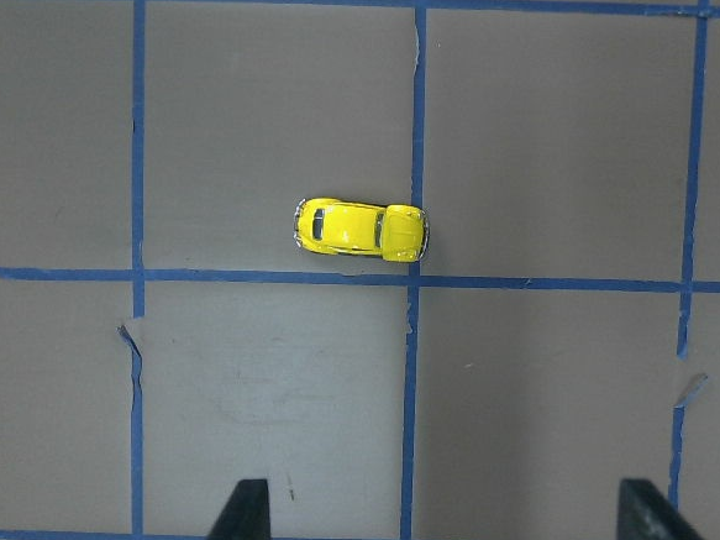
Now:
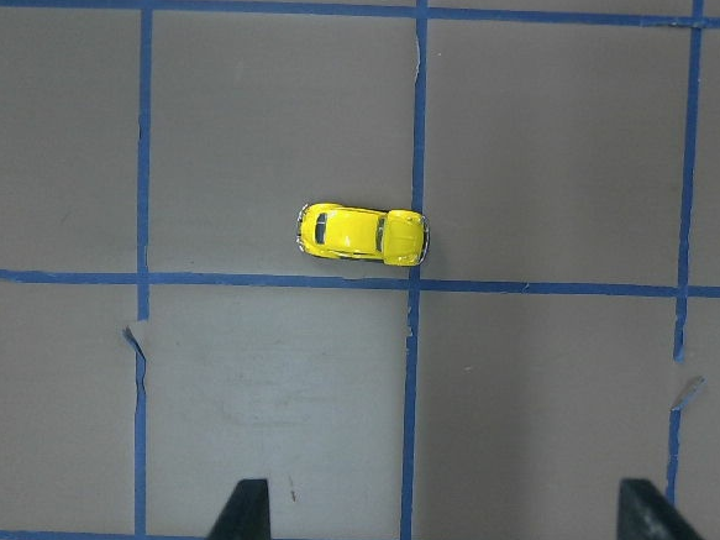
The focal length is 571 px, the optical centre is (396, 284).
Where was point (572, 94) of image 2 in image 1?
[575, 86]
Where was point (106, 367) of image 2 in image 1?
[102, 365]
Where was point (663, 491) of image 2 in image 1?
[665, 490]
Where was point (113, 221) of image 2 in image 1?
[107, 217]
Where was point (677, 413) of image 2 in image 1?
[680, 410]
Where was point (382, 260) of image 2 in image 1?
[381, 256]
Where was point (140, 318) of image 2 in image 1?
[135, 315]
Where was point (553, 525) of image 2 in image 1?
[555, 524]
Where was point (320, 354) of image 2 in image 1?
[318, 351]
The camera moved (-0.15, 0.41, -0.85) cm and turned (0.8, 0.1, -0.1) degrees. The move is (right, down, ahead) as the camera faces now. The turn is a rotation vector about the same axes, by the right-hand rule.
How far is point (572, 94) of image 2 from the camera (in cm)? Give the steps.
In image 1: (575, 86)
Lens distortion: small
Corrected for the turn = (575, 86) rotated by (-0.8, -0.1, 0.1) degrees = (573, 95)
Disparity in x = 573 - 572 = 1 px, too small to triangulate
Depth: about 50.7 cm
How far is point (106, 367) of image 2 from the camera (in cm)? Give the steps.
In image 1: (102, 365)
Lens distortion: small
Corrected for the turn = (102, 365) rotated by (-0.8, -0.1, 0.1) degrees = (100, 373)
Disparity in x = 100 - 106 = -6 px, too small to triangulate
Depth: about 51.2 cm
